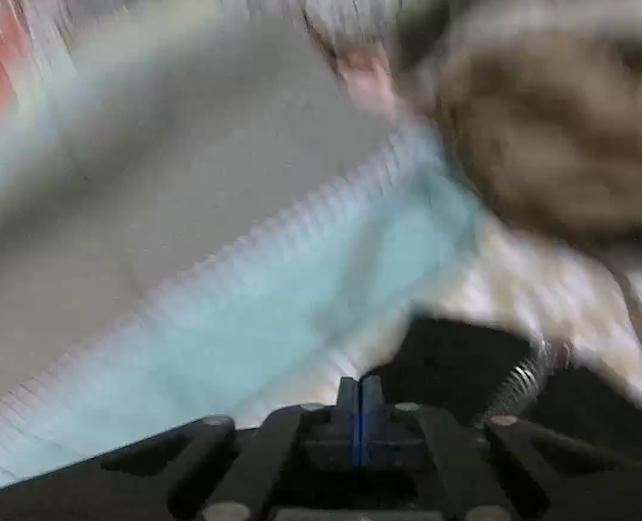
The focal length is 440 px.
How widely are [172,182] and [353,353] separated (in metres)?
0.175

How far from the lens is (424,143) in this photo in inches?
9.78

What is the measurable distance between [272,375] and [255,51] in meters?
0.289

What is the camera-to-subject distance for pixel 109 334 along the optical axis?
20.6 centimetres

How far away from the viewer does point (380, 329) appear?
0.590ft

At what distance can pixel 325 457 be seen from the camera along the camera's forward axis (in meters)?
0.087

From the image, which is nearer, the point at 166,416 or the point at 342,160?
the point at 166,416

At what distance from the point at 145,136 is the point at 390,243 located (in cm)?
21.8

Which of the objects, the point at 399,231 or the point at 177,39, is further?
the point at 177,39

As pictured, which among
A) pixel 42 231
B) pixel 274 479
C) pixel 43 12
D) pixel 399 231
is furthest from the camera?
pixel 43 12

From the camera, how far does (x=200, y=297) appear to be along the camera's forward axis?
0.210 metres

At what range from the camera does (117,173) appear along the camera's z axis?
0.973 feet

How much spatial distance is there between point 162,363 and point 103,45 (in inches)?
11.28

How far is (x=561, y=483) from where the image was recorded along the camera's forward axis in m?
0.056

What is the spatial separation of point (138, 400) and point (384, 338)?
0.111 metres

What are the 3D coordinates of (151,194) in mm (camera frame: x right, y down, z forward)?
(-111, -44, 274)

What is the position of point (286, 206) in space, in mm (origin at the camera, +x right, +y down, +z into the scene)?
(-19, -30, 242)

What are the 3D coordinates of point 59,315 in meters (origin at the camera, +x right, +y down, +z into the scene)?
(-0.150, 0.029, 0.221)

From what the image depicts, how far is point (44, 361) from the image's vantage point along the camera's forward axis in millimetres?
201

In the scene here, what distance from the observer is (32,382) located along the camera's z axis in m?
0.193

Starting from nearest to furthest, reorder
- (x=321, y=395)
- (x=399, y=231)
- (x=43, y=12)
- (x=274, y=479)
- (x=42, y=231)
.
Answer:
1. (x=274, y=479)
2. (x=321, y=395)
3. (x=399, y=231)
4. (x=42, y=231)
5. (x=43, y=12)

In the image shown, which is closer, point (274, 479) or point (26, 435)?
point (274, 479)

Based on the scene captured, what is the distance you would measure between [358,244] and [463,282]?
5.5 centimetres
